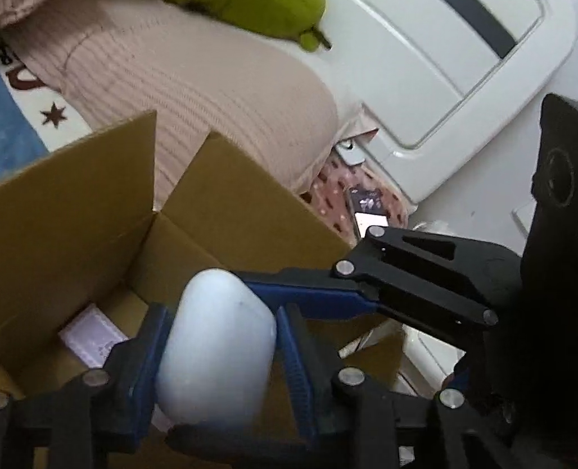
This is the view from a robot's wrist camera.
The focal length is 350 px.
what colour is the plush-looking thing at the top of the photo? it's a bright yellowish green.
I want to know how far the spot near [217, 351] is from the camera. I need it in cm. 9.2 cm
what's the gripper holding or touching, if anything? a smooth, rounded white object
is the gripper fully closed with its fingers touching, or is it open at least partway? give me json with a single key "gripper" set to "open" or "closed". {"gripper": "open"}
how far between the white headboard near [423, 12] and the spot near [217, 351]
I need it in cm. 64.8 cm
